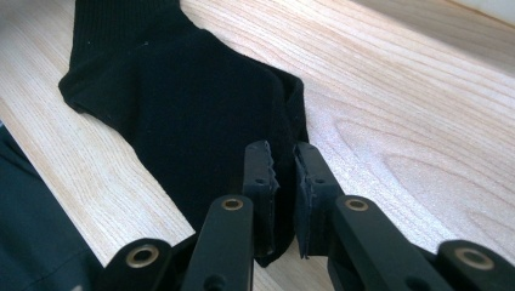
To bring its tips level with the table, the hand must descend 2.0 centimetres.
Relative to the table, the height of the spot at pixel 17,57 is 0.0 centimetres.
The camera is 12.9 centimetres above the table.
